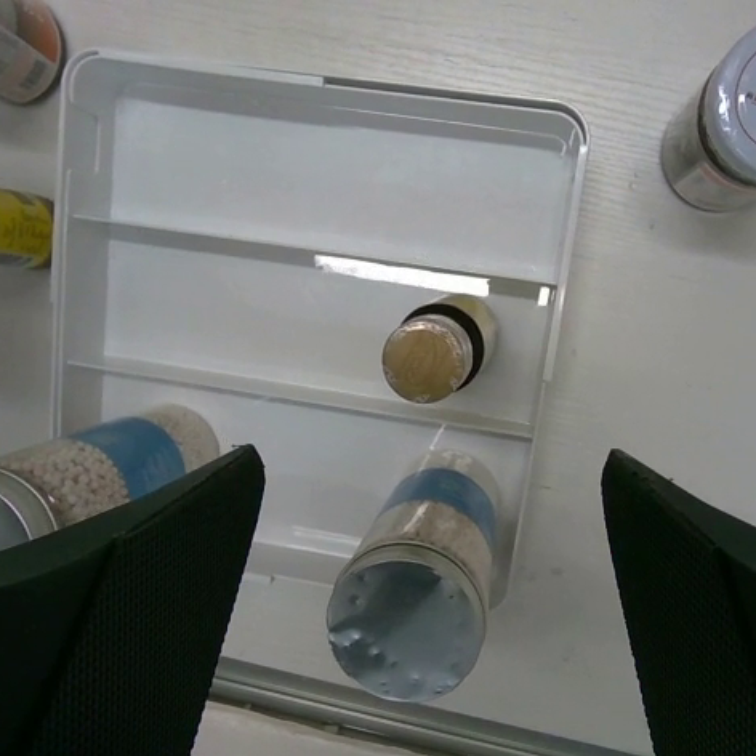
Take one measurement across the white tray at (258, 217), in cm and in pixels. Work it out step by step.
Actual size ≈ 27.1 cm
Edges: (272, 574), (329, 79)
Size in pixels = √((329 − 272)² + (574 − 79)²) = 498 px
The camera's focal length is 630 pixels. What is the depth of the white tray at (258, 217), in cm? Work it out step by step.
Depth = focal length × actual size / size in pixels = 630 × 27.1 / 498 = 34.3 cm
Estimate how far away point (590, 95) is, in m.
0.33
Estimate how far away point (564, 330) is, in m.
0.35
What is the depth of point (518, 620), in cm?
38.1
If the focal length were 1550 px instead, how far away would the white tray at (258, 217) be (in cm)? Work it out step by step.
Depth = focal length × actual size / size in pixels = 1550 × 27.1 / 498 = 84.3 cm
